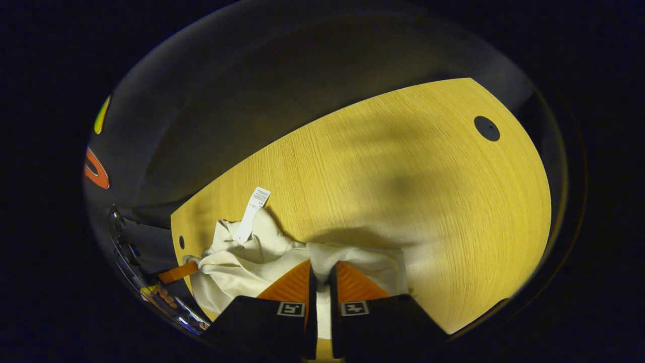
Query: What is the distance between the camera and the spot at pixel (447, 246) in millimetres?
Result: Around 157 millimeters.
Query: Tell me the distance between the camera and the spot at pixel (311, 74). Give it in millimetres.
Result: 188 millimeters or so.
Query: Along the optical axis, what's the offset from the spot at pixel (385, 252) to the spot at pixel (295, 189) in millimetres?
Result: By about 89 millimeters.
Query: Determine the distance from the spot at pixel (295, 189) to the spot at pixel (285, 291). Give it in millimetres.
Result: About 197 millimeters, straight-line.
Query: Camera distance of the spot at pixel (285, 291) in millimetres?
Result: Its depth is about 83 millimeters.
Query: In this picture, how far from the camera is the spot at pixel (377, 142) in millimetres?
Result: Around 241 millimeters.
